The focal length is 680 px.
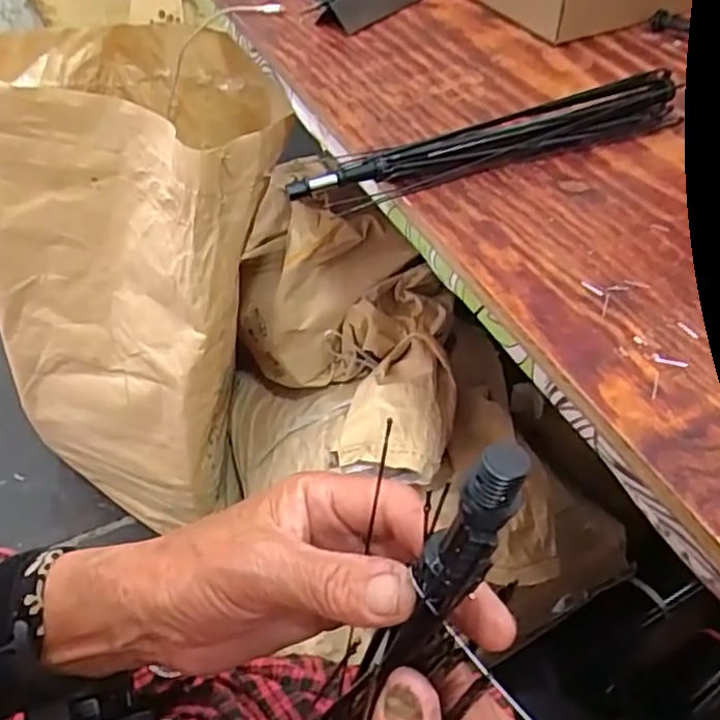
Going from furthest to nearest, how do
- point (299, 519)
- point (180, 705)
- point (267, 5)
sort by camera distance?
point (267, 5), point (180, 705), point (299, 519)

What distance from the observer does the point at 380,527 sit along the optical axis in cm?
25.6

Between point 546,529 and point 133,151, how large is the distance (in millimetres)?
607

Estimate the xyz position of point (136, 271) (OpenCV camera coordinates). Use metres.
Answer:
(-0.272, -0.107, 0.824)

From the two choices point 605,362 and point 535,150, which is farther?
point 535,150

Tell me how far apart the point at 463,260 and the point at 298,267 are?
39.3 centimetres

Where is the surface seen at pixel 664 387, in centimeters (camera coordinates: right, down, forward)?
(16.9, 1.5, 37.6)

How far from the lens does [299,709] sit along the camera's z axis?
0.429 metres

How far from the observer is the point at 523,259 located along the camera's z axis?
1.489ft

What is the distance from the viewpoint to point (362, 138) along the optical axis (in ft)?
1.887

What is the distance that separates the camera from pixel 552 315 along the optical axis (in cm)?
41.7

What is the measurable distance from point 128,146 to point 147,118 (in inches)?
1.86

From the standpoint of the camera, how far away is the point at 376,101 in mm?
631

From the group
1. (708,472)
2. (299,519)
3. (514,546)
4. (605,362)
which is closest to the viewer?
(299,519)

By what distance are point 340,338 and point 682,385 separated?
1.735ft

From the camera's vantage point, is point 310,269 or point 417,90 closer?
point 417,90

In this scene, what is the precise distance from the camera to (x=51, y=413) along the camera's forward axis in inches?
40.60

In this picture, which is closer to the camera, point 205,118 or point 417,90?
point 417,90

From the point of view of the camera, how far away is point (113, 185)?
0.784m

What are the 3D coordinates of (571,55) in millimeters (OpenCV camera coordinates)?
(212, -305, 679)

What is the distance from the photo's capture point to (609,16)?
2.377 ft

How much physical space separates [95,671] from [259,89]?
33.67 inches

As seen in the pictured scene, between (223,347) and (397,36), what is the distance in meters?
0.407
